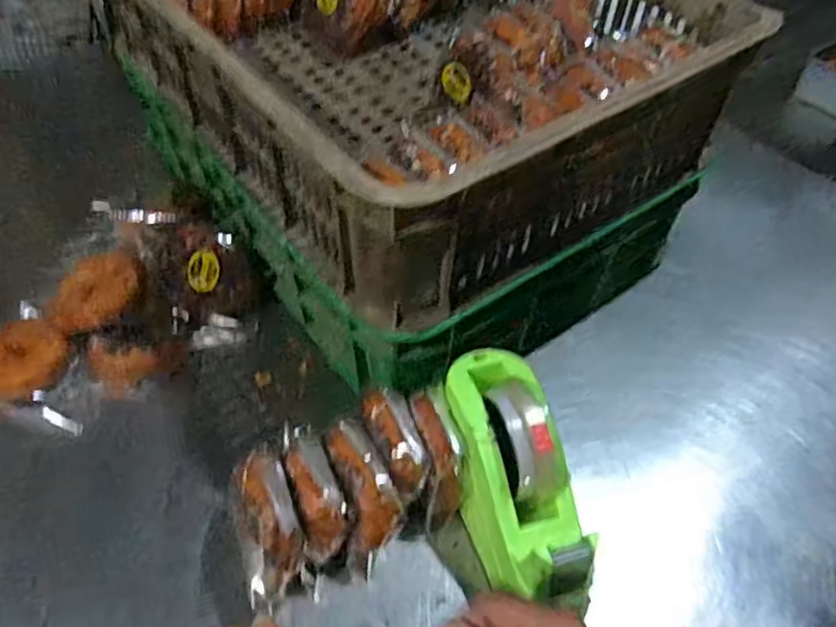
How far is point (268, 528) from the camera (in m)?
0.471
